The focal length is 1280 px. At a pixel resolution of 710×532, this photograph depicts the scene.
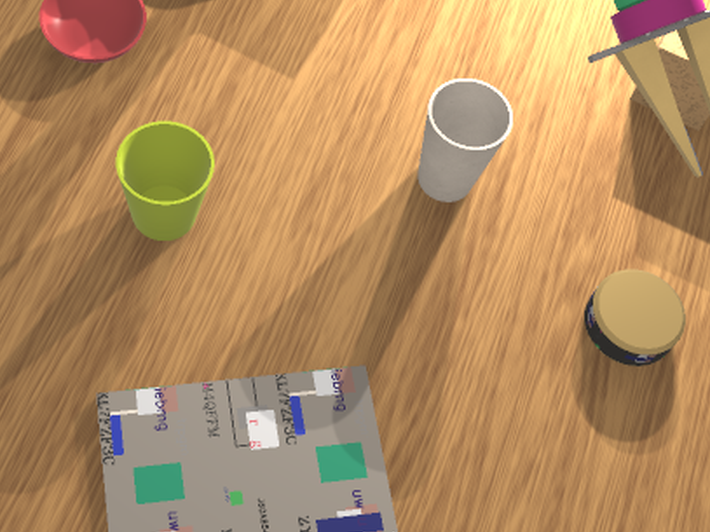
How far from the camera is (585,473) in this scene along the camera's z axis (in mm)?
1134

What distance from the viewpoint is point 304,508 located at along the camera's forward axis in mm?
1073

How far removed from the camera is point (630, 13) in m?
1.090

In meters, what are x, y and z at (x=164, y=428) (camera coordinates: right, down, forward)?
(-0.162, 0.138, 1.087)

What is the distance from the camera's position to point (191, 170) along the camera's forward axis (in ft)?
3.838

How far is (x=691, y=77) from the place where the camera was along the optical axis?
4.153ft

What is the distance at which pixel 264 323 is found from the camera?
115.5 cm

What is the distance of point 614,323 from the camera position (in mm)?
1167

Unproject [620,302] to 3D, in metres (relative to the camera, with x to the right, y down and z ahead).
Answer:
(0.238, 0.033, 1.177)

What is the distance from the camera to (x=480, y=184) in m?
1.257

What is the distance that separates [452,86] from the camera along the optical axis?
117.3 cm
